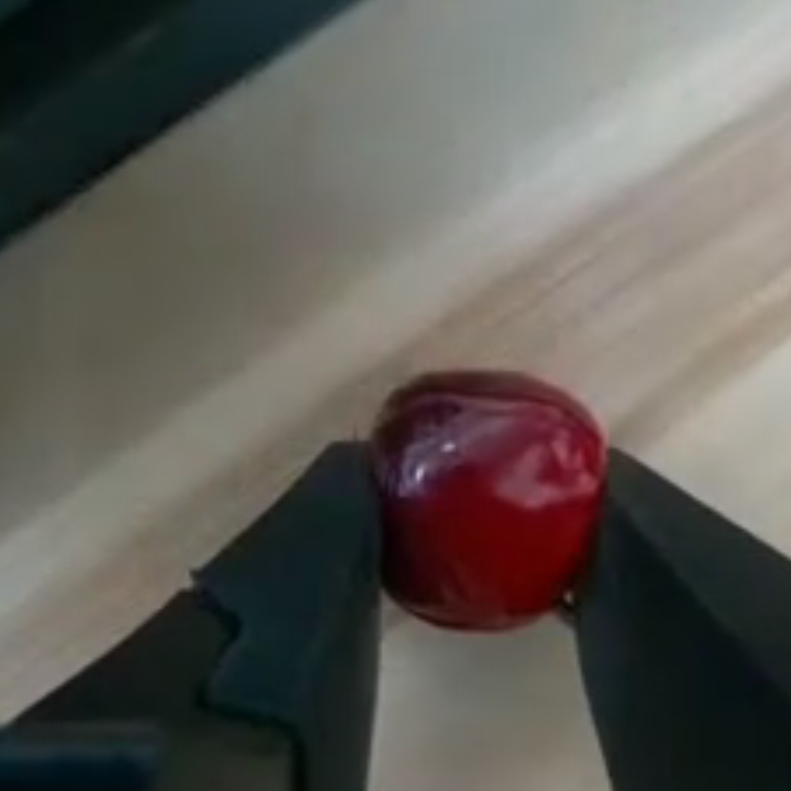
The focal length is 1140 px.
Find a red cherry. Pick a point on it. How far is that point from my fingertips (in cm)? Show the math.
Where the fingertips would meet: at (471, 497), depth ≈ 11.0 cm
Red cherry: at (484, 439), depth ≈ 9.5 cm
Ahead = object depth - fingertip depth = 9.5 - 11.0 = -1.5 cm
Right of the fingertips ≈ 0.0 cm
Down from the fingertips ≈ -0.7 cm
Straight-line distance = sqrt(ahead^2 + right^2 + down^2) = sqrt((-1.5)^2 + 0.0^2 + (-0.7)^2) = 1.7 cm
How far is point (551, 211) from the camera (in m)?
0.115
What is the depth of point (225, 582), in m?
0.076
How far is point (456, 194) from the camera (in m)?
0.113
